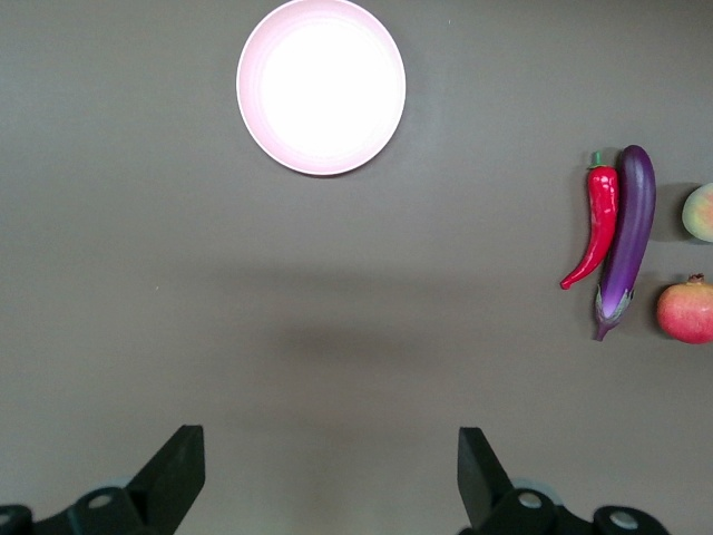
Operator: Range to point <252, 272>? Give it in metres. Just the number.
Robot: 0.570
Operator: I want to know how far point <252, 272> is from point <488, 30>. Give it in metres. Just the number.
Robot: 0.417
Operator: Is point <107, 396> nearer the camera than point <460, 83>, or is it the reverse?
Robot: point <460, 83>
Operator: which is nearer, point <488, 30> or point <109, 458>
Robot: point <488, 30>
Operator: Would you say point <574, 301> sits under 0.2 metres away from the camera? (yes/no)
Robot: no
